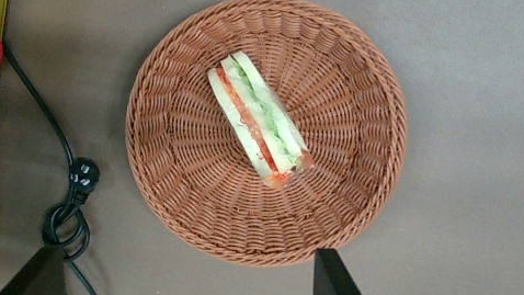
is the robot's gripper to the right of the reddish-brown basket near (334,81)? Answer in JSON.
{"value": false}
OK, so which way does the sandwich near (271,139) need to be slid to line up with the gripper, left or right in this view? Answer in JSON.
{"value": "left"}
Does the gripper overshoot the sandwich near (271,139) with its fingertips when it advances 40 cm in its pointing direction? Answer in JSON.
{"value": true}
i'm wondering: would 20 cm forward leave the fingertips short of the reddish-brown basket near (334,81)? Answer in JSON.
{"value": true}
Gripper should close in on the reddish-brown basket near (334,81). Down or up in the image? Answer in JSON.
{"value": "up"}
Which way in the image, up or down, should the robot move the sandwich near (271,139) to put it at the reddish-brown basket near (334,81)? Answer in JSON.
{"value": "up"}
